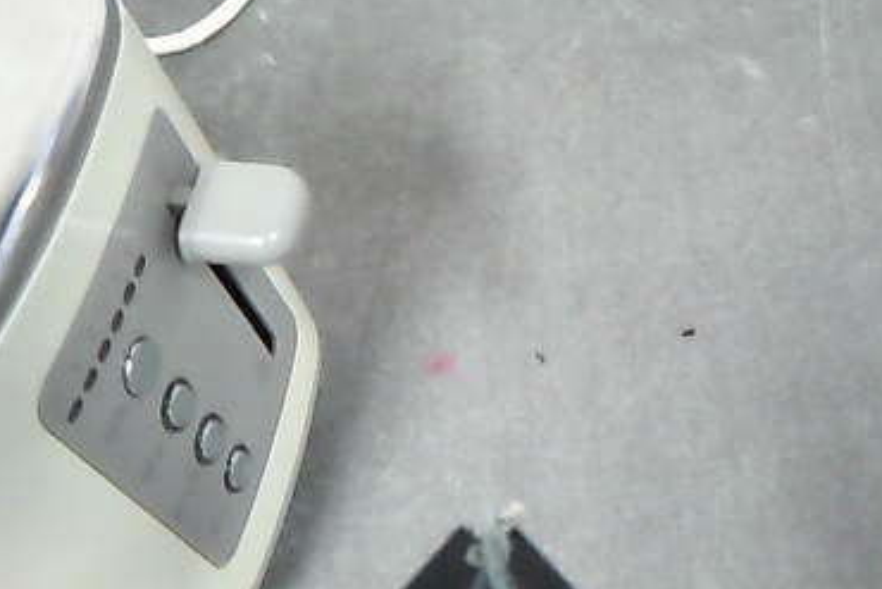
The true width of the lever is 0.029 m.
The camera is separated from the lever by 0.260 m.
